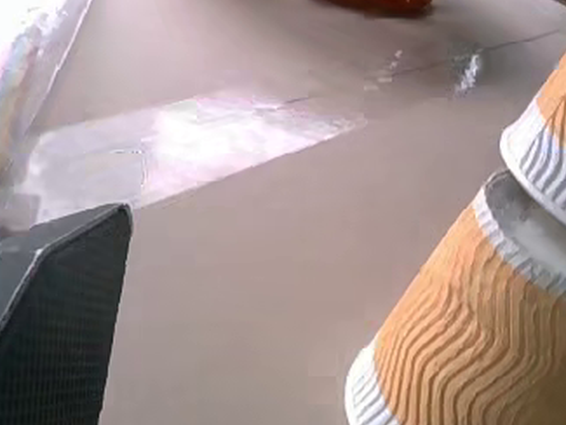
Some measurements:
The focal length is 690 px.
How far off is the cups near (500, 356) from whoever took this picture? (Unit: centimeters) 17.7
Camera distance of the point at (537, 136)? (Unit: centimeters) 16.8
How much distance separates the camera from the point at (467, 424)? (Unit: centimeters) 18.7
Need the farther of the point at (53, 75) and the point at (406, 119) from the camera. point at (406, 119)
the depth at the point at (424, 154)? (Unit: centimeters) 35.6
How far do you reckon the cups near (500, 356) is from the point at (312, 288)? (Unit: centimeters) 8.5
